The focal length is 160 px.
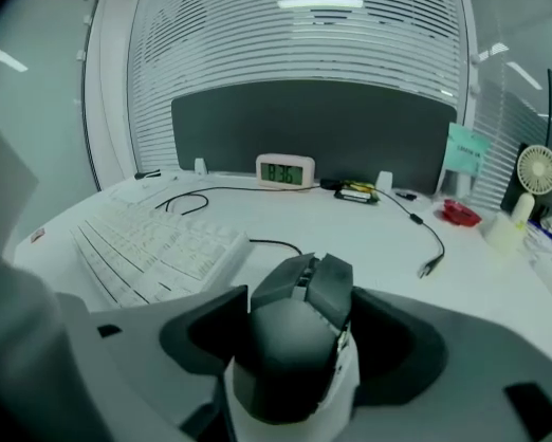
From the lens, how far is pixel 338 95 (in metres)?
0.271

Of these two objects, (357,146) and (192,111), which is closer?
(357,146)

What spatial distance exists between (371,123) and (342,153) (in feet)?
0.326

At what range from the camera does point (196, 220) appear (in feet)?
0.614

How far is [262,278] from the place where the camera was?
16.3 cm

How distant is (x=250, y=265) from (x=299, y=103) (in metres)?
0.353

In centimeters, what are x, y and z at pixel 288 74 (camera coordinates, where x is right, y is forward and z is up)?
(1.9, 32.1, 38.1)

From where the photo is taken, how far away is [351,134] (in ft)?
1.002

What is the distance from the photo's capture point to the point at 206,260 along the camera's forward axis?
0.145m

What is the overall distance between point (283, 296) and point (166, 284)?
0.106m

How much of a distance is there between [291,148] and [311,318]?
0.367 meters

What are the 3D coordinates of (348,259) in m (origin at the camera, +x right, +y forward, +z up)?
(0.086, 0.177, -0.048)

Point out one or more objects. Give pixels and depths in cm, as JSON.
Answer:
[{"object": "mouse", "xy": [296, 335], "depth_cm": 8.2}, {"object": "keyboard", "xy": [157, 243], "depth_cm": 16.0}]

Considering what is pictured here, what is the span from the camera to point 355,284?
0.479 ft

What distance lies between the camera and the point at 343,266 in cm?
11.9

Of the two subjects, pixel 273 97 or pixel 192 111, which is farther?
pixel 192 111

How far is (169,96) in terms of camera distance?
0.440 meters
